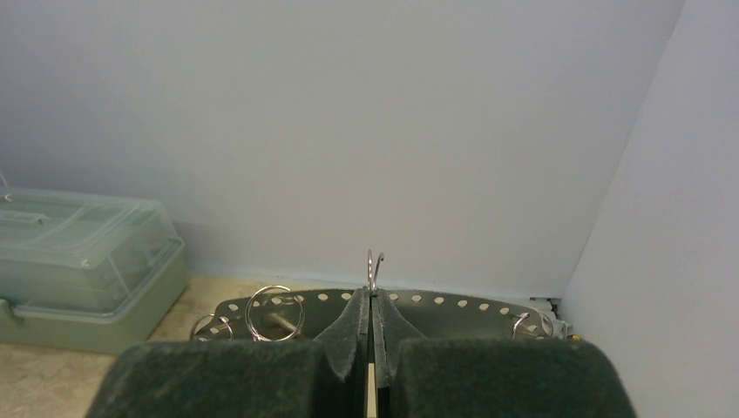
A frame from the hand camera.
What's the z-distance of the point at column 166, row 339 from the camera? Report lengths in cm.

68.4 centimeters

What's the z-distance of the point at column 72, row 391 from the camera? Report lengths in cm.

59.7 centimeters

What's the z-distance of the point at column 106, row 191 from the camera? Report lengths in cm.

77.1 centimeters

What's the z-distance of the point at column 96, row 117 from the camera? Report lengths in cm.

68.6 centimeters

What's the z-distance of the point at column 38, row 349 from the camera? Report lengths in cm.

65.7 centimeters

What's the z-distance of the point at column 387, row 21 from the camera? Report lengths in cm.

55.6 centimeters

